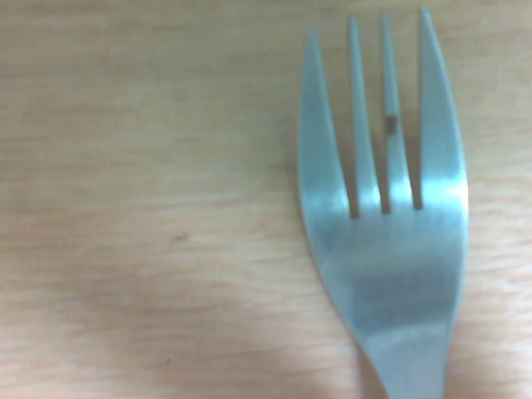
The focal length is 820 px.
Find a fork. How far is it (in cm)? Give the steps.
Position in the image: (389, 267)
Edges: (309, 241), (466, 223)
Span in pixels = √((466 − 309)² + (241 − 223)²) = 158 px
Actual span ≈ 2.6 cm
Distance = focal length × actual span ÷ span in pixels = 820 × 2.6 ÷ 158 = 13.5 cm
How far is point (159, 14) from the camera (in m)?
0.142
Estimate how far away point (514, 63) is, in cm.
14.3
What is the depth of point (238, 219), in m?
0.143
